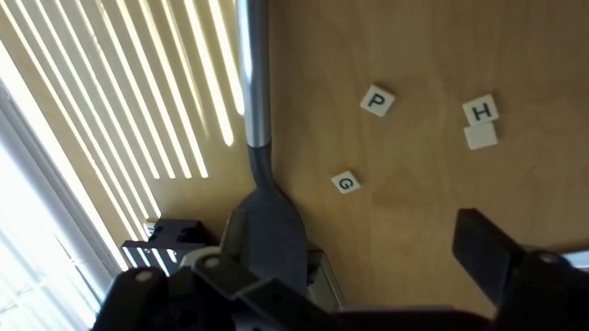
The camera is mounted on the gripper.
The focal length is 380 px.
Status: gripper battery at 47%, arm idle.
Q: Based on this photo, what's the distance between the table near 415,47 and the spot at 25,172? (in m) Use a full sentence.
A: The distance from the table near 415,47 to the spot at 25,172 is 0.390 metres.
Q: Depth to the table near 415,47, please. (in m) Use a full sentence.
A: In camera coordinates, the table near 415,47 has a depth of 0.255 metres.
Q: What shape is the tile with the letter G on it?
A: It is roughly square.
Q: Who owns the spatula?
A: The photo can't tell me who owns the spatula.
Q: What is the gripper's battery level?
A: 47%
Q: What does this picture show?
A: It shows a wooden surface with a dark-headed spatula and a few small letter tiles on it, striped by sunlight on the left, with black gripper parts along the bottom.
